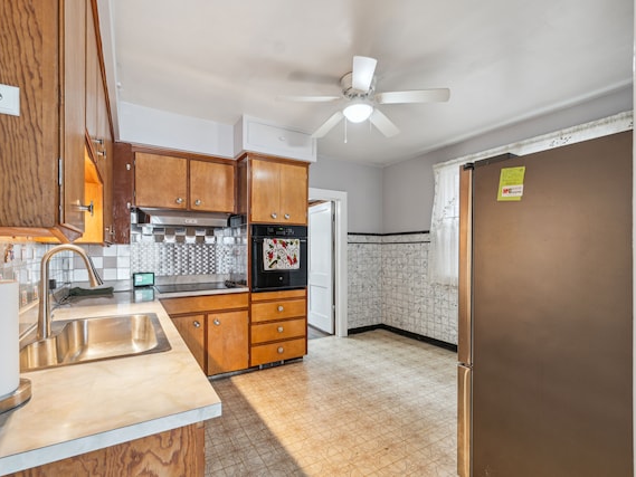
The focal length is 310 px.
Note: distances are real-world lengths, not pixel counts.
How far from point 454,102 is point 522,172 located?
1.71 metres

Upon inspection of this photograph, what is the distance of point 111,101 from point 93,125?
110 cm

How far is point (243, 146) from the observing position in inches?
116

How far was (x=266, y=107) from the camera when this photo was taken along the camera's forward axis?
2.76 metres

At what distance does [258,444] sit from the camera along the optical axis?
192 cm

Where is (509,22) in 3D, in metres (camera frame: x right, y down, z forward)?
(1.06, -1.20, 1.79)

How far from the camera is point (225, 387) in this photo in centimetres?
269

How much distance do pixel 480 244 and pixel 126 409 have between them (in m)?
1.46

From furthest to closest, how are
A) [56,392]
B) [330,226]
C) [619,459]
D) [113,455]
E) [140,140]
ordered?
1. [330,226]
2. [140,140]
3. [619,459]
4. [56,392]
5. [113,455]

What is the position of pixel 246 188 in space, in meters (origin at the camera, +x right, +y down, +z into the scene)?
(-0.70, -0.49, 3.00)

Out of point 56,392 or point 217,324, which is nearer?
point 56,392

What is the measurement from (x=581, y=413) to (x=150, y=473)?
4.60 ft

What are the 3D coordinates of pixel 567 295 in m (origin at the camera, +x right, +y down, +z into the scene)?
(0.91, 0.21, 1.19)

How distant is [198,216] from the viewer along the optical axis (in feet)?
9.83

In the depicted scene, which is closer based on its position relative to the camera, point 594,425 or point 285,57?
point 594,425

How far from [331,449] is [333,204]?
3.01 meters

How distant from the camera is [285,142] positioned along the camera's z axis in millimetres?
3170

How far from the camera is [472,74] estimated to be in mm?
2305

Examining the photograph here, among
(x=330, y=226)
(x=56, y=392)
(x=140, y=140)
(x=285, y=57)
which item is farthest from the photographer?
(x=330, y=226)

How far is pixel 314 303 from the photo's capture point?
4.80 m

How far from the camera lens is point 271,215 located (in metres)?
3.11

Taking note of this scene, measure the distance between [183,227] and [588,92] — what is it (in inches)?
147

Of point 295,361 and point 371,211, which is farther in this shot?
point 371,211
